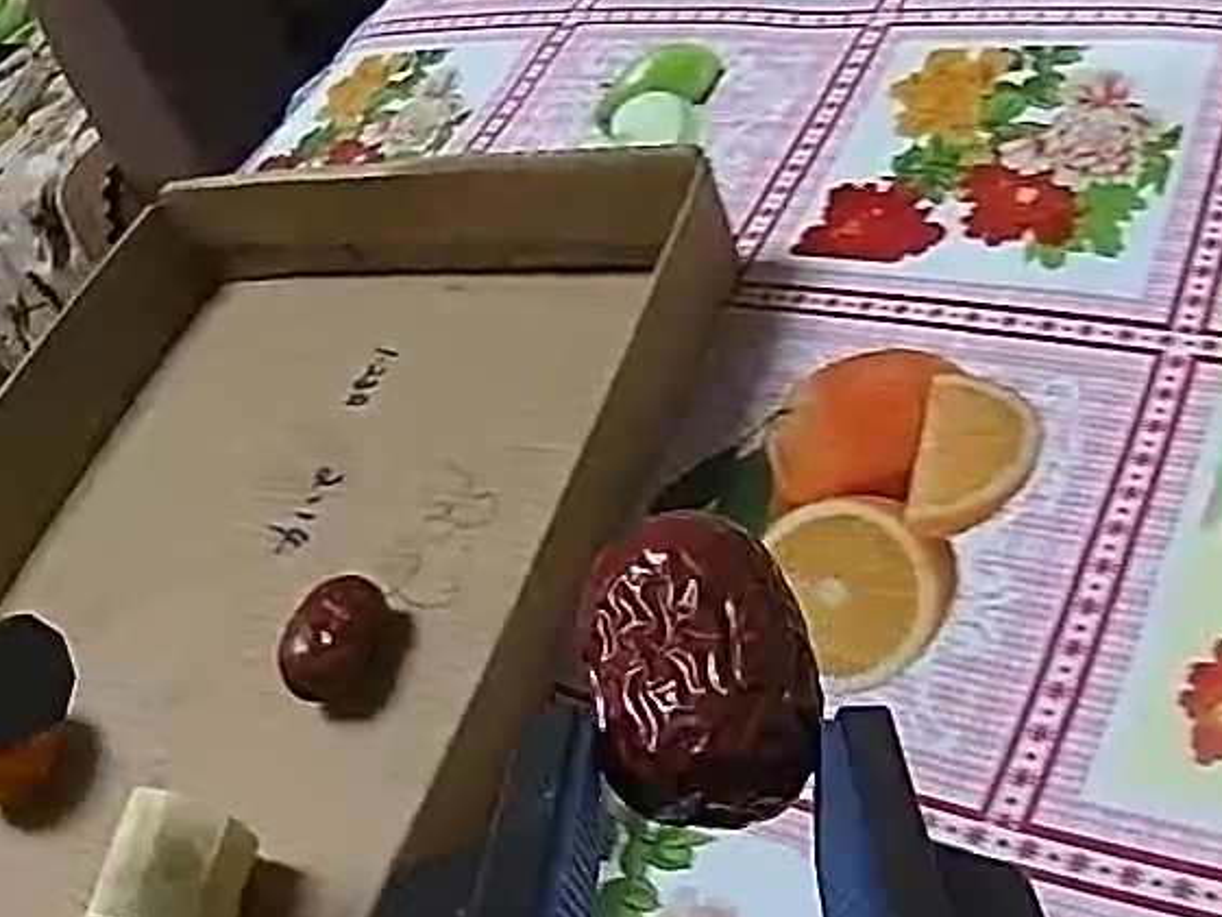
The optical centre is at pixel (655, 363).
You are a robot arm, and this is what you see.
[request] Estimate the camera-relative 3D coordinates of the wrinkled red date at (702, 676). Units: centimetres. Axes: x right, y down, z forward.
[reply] [0.1, 2.5, 12.1]
